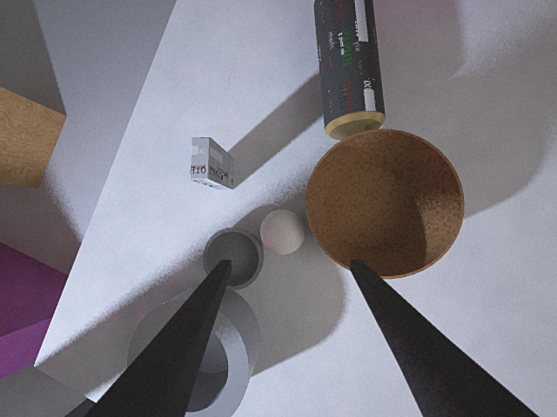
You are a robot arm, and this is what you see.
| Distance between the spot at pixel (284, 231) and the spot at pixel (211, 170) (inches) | 3.2 |
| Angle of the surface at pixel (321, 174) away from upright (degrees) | 19 |
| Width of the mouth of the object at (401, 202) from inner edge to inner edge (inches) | 4.6 |
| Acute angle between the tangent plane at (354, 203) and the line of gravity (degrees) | 90 |
